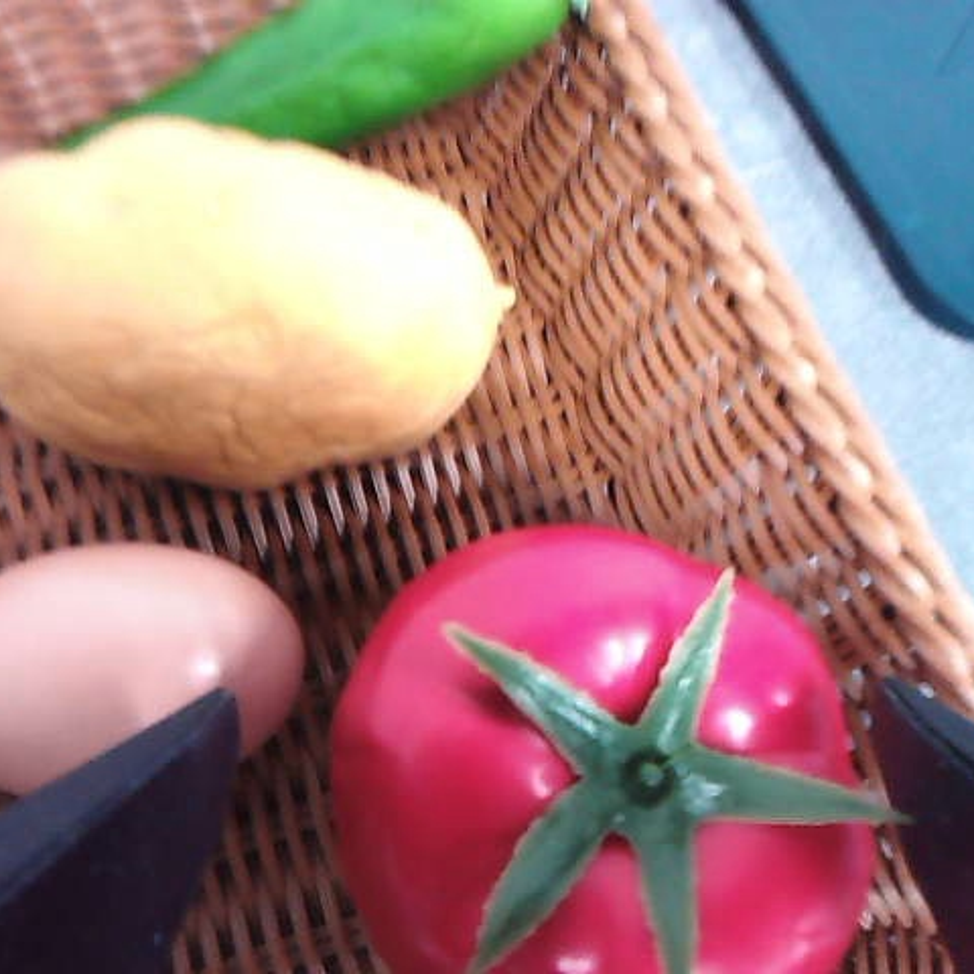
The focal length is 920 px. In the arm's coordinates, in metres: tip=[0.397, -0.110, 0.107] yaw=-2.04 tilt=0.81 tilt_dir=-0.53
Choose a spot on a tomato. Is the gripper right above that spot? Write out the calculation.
Tomato: pixel (595, 761)
Where the gripper would land: (566, 709)
Gap right in the picture ~ 0.003 m
Gap up in the picture ~ -0.006 m
Picture right, in the arm's axes = (cos(yaw), sin(yaw)) = (cos(-2.04), sin(-2.04)) = (-0.452, -0.892)
Picture up, in the arm's axes = (-sin(yaw), cos(yaw)) = (0.892, -0.452)
Move = gap right * picture right + gap up * picture up = 0.003 * (-0.452, -0.892) + (-0.006) * (0.892, -0.452) = (-0.007, 0.000) m
Goal = tip + move = (0.397, -0.110) + (-0.007, 0.000) = (0.390, -0.110) m
Length of the move = sqrt((-0.007)**2 + 0.000**2) = 0.007 m
Lined up (within 0.02 m)? 0.007 < 0.02, so yes
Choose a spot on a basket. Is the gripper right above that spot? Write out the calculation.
Basket: pixel (707, 388)
Where the gripper would land: (566, 709)
Gap right in the picture ~ 0.030 m
Gap up in the picture ~ 0.070 m
Picture right, in the arm's axes = (cos(yaw), sin(yaw)) = (cos(-2.04), sin(-2.04)) = (-0.452, -0.892)
Picture up, in the arm's axes = (-sin(yaw), cos(yaw)) = (0.892, -0.452)
Move = gap right * picture right + gap up * picture up = 0.030 * (-0.452, -0.892) + 0.070 * (0.892, -0.452) = (0.049, -0.058) m
Goal = tip + move = (0.397, -0.110) + (0.049, -0.058) = (0.446, -0.168) m
Length of the move = sqrt(0.049**2 + (-0.058)**2) = 0.076 m
Lined up (within 0.02 m)? 0.076 >= 0.02, so no
